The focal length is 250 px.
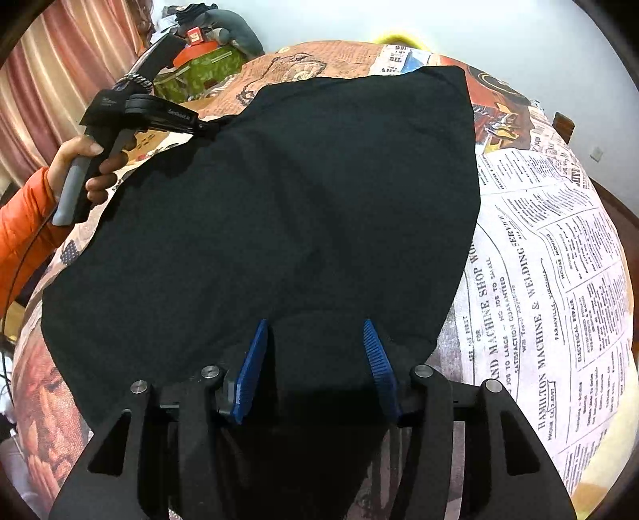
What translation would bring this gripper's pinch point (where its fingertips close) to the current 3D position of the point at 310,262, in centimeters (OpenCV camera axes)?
(-0.1, -3.8, 0.1)

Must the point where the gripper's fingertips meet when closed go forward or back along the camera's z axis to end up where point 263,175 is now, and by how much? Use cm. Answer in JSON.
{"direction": "forward", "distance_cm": 3.9}

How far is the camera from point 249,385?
0.078 m

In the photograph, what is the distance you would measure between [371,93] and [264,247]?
0.194 metres

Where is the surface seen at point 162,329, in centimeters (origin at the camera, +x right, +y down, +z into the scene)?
(-8.9, 3.8, 12.6)

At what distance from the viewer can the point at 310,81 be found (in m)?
0.270

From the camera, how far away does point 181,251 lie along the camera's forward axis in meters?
0.151

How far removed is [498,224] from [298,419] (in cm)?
14.9

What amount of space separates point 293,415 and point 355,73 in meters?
0.523

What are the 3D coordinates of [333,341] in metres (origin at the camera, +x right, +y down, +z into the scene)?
(0.010, 0.035, 0.110)

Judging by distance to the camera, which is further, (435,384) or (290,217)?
(290,217)

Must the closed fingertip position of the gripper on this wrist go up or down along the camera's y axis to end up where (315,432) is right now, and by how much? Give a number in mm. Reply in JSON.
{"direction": "down", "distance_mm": 37}

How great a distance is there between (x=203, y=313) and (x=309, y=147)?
0.454ft

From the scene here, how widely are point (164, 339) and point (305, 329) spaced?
8.5 cm

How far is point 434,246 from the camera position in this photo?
0.118 meters

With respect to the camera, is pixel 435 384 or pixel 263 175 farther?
pixel 263 175

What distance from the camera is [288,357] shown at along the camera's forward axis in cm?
11.0

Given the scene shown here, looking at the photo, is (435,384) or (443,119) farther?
(443,119)

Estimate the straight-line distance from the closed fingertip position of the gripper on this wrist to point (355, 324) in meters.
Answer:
0.027

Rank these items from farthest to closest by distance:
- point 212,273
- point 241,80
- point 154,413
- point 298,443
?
point 241,80 → point 212,273 → point 298,443 → point 154,413

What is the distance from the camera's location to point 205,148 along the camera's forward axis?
0.203m

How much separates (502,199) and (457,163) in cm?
4.0

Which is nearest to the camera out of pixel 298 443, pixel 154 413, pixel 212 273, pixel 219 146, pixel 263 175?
pixel 154 413

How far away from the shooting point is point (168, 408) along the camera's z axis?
62 millimetres

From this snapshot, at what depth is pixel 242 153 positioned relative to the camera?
0.609ft

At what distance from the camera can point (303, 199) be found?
151mm

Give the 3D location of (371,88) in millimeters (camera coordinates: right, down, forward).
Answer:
(63, -186, 205)
